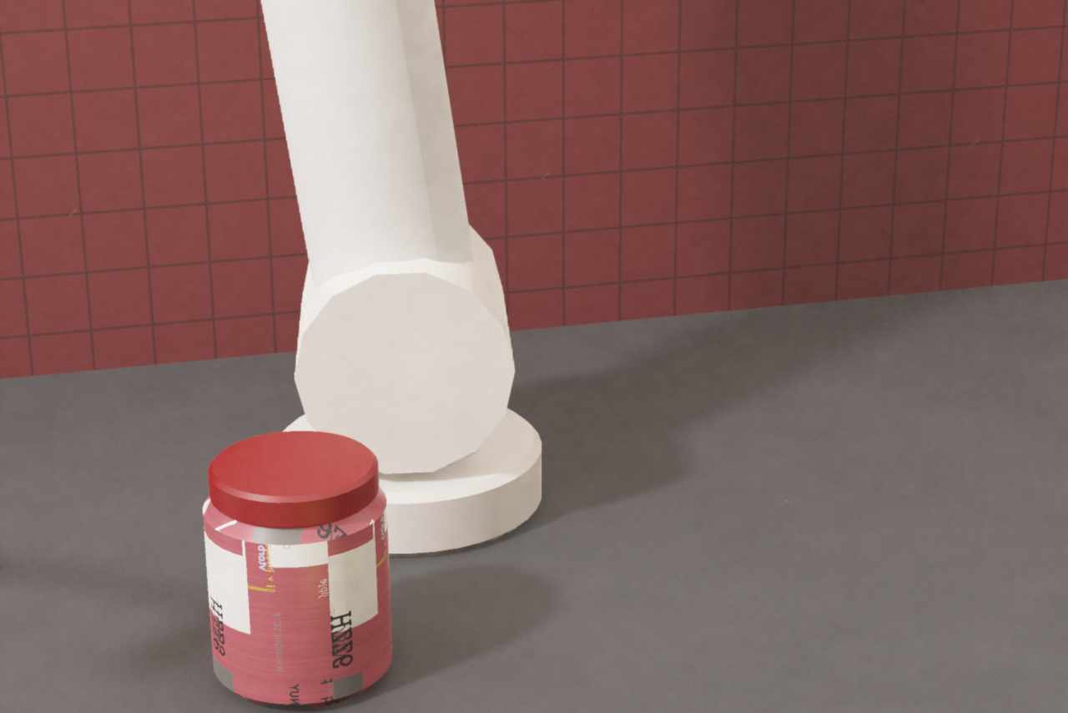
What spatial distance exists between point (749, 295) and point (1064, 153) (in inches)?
8.93

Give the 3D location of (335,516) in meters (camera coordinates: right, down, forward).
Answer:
(-0.084, 0.067, 0.935)

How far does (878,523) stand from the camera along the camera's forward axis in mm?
1133

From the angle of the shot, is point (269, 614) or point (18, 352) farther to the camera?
point (18, 352)

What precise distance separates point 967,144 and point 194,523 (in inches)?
22.79

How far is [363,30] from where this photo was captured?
3.377 feet

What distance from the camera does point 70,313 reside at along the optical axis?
1321 millimetres

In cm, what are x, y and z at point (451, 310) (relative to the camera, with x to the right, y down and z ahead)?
(-3.9, -2.2, 106.4)

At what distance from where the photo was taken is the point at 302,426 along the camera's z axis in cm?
116.7

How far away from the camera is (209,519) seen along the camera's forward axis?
95.1cm

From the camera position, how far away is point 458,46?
132.0 centimetres

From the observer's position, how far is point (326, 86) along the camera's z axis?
40.97 inches

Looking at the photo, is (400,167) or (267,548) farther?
(400,167)

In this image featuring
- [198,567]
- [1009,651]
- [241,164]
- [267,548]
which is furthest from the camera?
[241,164]

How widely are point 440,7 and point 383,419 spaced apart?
327 millimetres

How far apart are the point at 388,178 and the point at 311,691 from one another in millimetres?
251

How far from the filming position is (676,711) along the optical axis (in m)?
0.96
